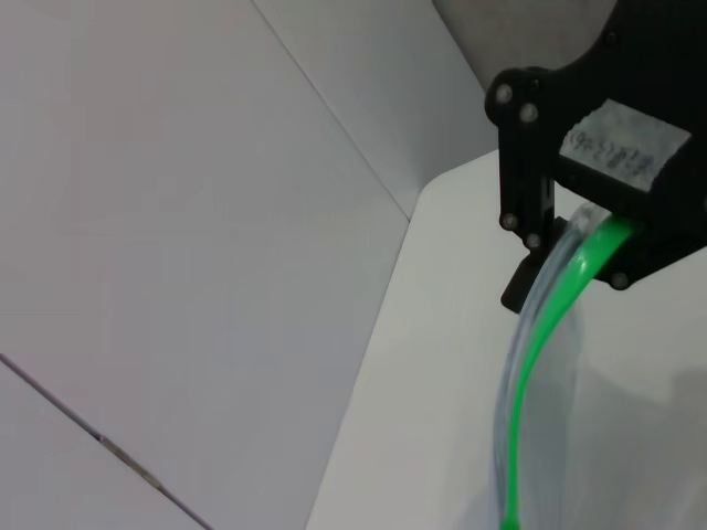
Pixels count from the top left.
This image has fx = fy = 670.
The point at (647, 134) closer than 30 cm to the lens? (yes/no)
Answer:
yes
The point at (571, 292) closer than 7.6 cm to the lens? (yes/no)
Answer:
no
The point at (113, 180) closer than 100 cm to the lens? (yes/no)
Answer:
yes
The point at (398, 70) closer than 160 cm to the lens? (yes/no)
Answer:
yes
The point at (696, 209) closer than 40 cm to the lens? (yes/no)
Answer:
yes
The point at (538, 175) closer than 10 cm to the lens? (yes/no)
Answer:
no
